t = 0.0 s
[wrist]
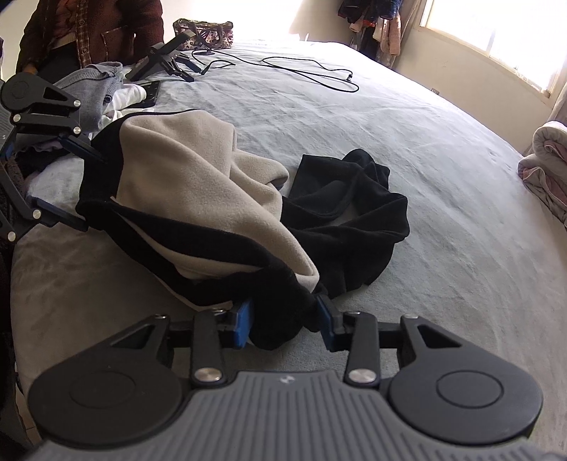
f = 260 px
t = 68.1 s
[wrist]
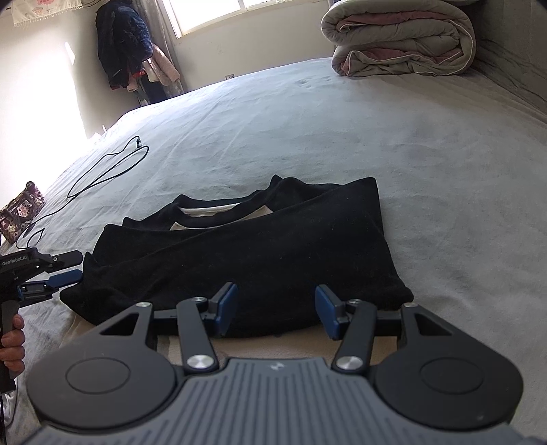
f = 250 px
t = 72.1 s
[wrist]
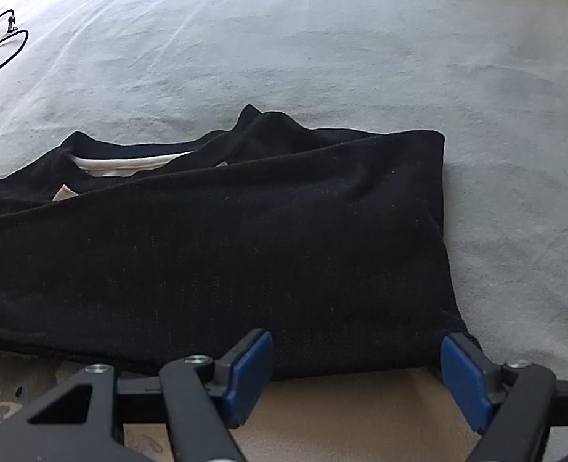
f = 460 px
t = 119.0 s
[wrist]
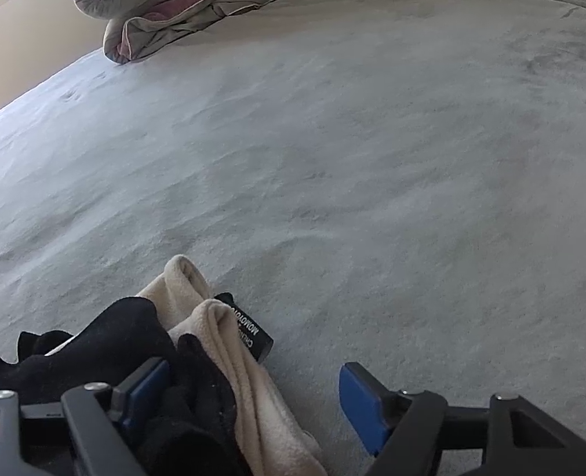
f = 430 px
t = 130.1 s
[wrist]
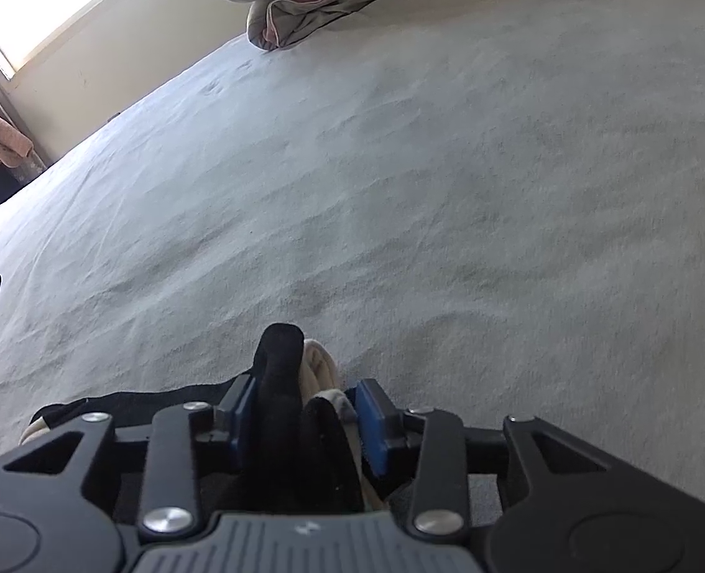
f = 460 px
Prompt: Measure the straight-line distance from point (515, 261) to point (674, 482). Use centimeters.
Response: 11.8

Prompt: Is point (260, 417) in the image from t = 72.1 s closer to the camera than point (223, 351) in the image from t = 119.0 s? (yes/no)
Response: No.

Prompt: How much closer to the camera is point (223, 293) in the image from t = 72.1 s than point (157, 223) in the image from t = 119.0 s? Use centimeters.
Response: 7.7

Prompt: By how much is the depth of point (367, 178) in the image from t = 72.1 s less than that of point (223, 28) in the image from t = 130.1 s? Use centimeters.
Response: 172.1

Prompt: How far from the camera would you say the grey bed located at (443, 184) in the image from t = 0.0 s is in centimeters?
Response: 40.2

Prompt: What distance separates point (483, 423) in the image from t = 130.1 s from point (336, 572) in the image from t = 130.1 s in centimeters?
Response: 11.6

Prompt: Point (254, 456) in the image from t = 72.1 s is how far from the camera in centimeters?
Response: 17.0

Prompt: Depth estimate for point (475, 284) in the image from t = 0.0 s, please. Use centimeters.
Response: 25.8

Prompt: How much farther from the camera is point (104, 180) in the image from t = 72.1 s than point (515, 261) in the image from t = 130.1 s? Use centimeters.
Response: 9.8

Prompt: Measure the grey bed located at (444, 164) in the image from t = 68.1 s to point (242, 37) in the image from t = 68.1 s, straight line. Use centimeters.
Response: 228.3

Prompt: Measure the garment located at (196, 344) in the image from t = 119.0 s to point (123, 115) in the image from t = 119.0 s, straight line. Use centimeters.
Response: 45.2

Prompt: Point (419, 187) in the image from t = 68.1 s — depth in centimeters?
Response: 25.1

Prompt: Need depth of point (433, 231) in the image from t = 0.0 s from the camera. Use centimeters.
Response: 30.9

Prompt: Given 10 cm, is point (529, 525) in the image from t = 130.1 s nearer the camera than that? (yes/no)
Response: Yes.

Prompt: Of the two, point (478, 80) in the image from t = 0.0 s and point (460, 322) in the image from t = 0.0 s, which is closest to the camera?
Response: point (460, 322) in the image from t = 0.0 s

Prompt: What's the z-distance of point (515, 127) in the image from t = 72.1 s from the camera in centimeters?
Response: 26.8

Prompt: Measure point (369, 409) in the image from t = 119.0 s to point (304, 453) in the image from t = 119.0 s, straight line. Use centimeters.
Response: 3.5

